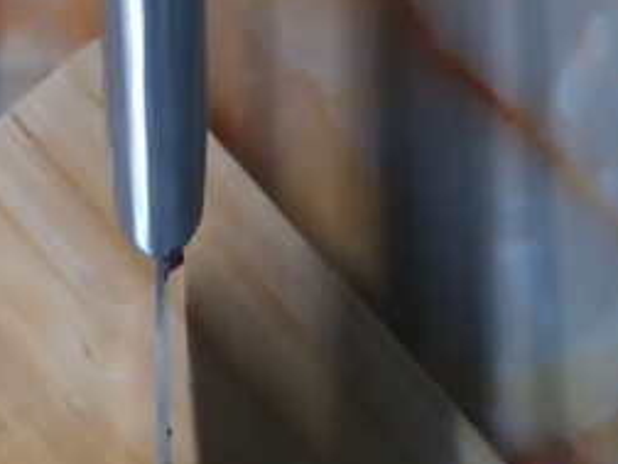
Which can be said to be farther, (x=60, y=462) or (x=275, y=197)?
(x=275, y=197)

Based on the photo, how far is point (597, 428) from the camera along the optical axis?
0.324 metres

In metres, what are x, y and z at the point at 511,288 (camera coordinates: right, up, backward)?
(0.058, -0.016, -0.326)

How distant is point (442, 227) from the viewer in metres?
0.326

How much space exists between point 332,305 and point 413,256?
34mm

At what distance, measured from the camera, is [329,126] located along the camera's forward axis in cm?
32.5

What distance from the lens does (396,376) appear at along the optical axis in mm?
302

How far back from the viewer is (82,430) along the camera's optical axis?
0.289 metres

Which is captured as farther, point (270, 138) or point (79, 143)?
point (270, 138)

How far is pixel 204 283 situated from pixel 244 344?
20mm

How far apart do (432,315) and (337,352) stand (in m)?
0.036

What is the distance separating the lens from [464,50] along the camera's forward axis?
33.3 centimetres

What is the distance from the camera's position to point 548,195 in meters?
0.331

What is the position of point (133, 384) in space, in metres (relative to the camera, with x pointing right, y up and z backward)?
(-0.047, -0.041, -0.292)

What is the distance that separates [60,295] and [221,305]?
0.144ft

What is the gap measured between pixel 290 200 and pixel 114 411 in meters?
0.080

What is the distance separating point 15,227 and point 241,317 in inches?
2.60

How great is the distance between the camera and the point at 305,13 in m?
0.329

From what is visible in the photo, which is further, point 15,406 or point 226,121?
point 226,121

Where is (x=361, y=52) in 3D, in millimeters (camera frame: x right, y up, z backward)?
(15, 52, -329)

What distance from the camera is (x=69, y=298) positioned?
293mm
